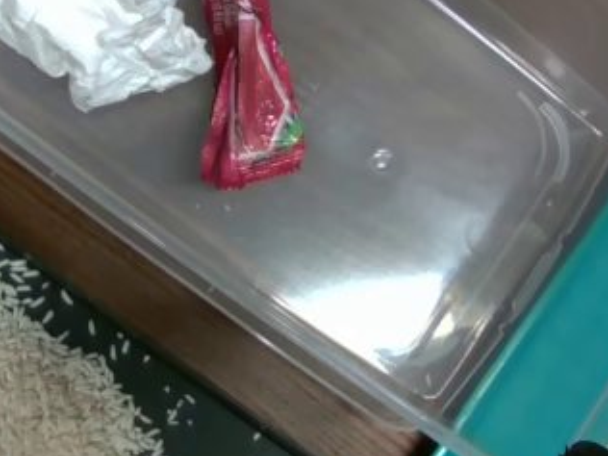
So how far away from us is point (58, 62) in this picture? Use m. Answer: approximately 0.223 metres
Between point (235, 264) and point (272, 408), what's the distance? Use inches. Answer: approximately 2.6 inches
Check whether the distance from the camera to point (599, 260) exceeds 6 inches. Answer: yes
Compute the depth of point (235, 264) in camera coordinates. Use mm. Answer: approximately 279 millimetres
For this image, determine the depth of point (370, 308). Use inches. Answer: approximately 11.4 inches
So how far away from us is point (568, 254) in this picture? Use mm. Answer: approximately 306 millimetres
